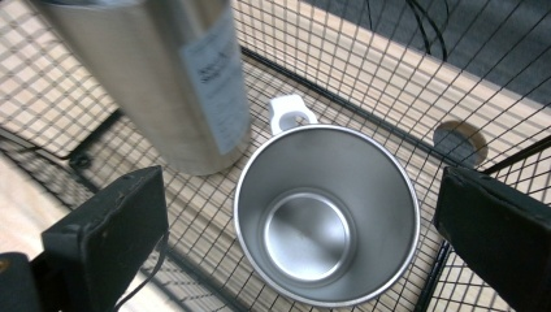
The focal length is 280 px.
[INFO] range the tall steel tumbler at (x=169, y=78) to pixel (x=156, y=142): 7.2cm
[INFO] less depth (pixel (x=156, y=142) vs the tall steel tumbler at (x=169, y=78)): the tall steel tumbler at (x=169, y=78)
[INFO] nearer item, pixel (x=490, y=193) vs pixel (x=190, y=189): pixel (x=490, y=193)
[INFO] distance camera to pixel (x=131, y=52): 12.1cm
[INFO] measured depth of pixel (x=18, y=17): 34.9cm
[INFO] pixel (x=255, y=295) vs pixel (x=181, y=200) farther: pixel (x=181, y=200)
[INFO] spatial distance pixel (x=181, y=200) to pixel (x=490, y=193): 22.8cm
